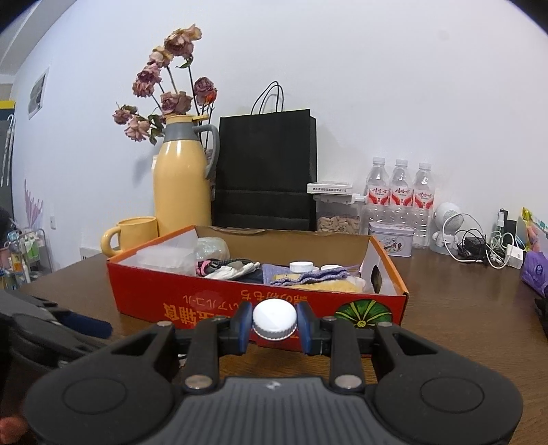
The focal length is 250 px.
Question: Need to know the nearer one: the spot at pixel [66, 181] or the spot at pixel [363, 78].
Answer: The spot at pixel [363, 78].

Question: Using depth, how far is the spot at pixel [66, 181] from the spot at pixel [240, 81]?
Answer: ~43.6 in.

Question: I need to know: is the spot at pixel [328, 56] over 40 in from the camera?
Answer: No.

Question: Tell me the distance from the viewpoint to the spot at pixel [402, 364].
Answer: ~2.3 in.

